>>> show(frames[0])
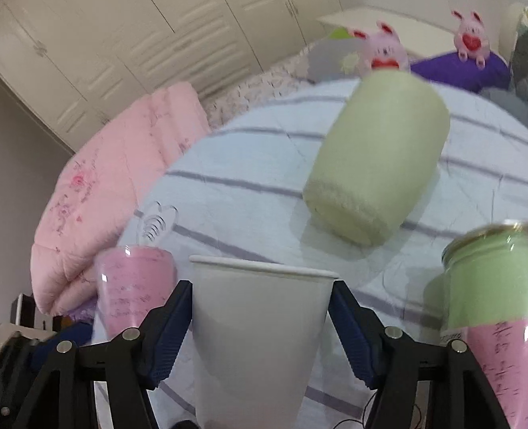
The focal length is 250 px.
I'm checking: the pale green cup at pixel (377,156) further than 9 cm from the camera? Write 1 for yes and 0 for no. 1
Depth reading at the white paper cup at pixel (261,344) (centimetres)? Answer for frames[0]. 8.7
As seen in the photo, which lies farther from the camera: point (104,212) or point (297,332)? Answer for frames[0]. point (104,212)
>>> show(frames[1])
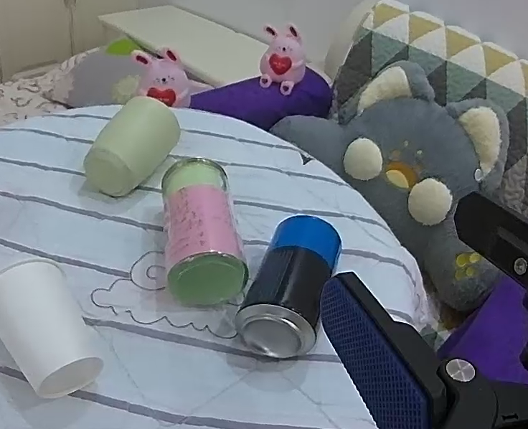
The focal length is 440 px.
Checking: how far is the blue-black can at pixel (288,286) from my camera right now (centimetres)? 32.4
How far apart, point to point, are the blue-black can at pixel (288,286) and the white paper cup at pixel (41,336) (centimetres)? 17.5
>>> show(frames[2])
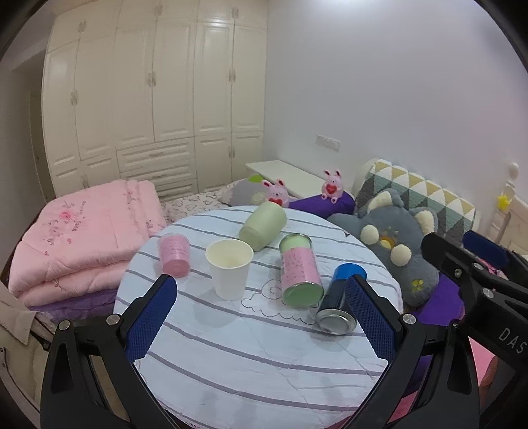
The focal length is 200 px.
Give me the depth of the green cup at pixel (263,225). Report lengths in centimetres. 42.5
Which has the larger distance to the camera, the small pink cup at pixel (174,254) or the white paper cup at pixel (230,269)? small pink cup
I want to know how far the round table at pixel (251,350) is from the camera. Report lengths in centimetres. 24.0
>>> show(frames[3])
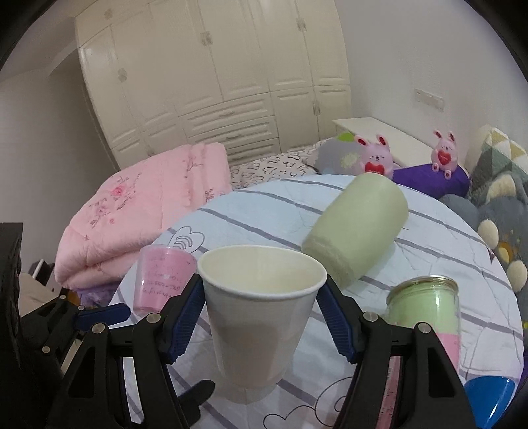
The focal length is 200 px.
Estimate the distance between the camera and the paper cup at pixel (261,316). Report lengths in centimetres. 8.5
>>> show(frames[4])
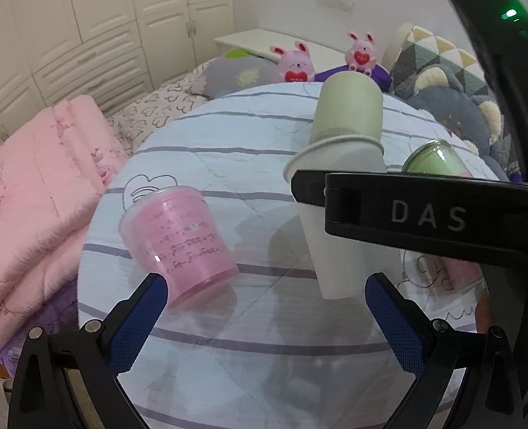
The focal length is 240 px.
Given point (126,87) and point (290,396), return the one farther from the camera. point (126,87)
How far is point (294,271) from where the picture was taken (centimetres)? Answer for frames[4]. 17.7
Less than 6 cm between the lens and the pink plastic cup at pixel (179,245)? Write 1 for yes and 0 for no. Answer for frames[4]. 0
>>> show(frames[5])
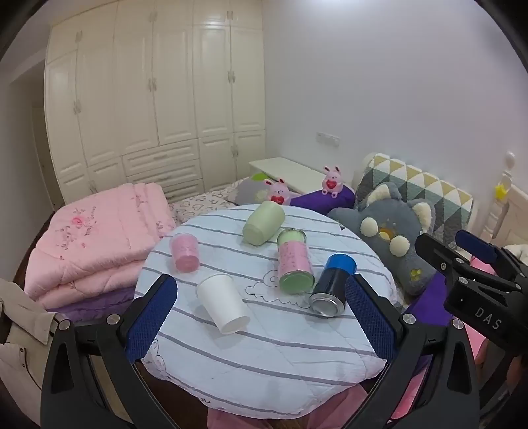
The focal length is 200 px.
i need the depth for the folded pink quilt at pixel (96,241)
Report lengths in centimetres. 72.7
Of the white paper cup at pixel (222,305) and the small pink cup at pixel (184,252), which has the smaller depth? white paper cup
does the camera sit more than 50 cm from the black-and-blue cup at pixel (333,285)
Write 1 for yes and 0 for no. 0
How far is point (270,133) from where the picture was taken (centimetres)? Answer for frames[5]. 212.0
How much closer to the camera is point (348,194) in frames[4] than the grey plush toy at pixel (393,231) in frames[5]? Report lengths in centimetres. 68.6
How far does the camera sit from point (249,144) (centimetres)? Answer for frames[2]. 214.4
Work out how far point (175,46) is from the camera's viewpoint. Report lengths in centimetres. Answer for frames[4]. 135.2
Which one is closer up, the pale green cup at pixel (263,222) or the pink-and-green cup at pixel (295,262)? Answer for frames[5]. pink-and-green cup
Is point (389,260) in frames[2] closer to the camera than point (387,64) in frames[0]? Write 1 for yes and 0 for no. 0
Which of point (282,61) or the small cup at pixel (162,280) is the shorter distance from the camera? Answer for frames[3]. small cup at pixel (162,280)
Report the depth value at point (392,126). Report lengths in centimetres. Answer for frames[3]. 114.4
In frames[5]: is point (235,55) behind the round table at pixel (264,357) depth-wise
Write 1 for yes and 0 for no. 1
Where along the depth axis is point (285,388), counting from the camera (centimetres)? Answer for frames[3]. 12.2
